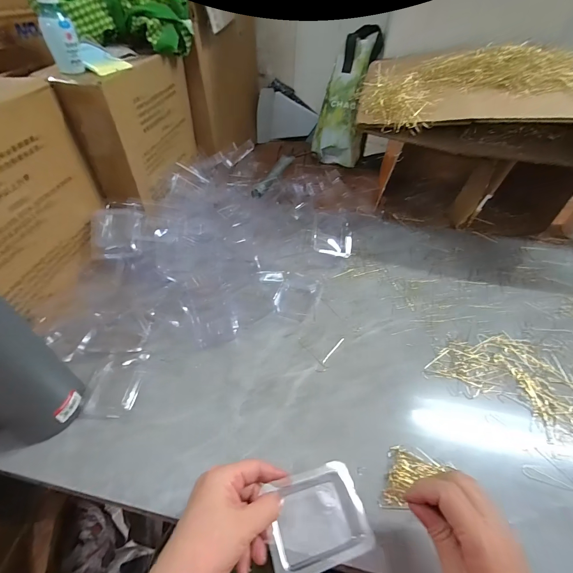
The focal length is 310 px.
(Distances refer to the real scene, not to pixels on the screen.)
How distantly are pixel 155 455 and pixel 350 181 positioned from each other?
81.4cm

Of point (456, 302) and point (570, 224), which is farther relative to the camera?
point (570, 224)

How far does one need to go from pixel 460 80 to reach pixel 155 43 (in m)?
0.535

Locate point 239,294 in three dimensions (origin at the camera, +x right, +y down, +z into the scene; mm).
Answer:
(-78, 13, 514)

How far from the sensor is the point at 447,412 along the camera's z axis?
40.0 cm

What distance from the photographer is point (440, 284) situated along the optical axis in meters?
0.565

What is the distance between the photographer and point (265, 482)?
0.295m

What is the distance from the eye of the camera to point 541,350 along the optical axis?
18.73 inches

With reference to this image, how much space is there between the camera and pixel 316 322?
19.53 inches

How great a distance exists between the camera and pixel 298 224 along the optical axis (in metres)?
0.649

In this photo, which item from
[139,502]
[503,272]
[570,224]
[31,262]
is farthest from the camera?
[570,224]

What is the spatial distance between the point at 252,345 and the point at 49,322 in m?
0.285

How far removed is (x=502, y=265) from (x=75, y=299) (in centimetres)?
75.4

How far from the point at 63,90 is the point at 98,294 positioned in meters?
0.288

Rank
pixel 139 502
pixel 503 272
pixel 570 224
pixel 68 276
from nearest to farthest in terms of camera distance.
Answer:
pixel 139 502 < pixel 68 276 < pixel 503 272 < pixel 570 224

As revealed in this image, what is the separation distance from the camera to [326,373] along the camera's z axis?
433 millimetres

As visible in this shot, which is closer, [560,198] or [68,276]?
[68,276]

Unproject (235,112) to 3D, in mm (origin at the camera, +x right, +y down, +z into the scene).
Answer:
(-132, -453, 812)

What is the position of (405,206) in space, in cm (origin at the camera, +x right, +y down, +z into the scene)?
(27.0, -18.1, 70.6)

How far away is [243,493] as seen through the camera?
0.287m

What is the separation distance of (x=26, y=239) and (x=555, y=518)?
71.7 cm

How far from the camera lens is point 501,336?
0.489 m
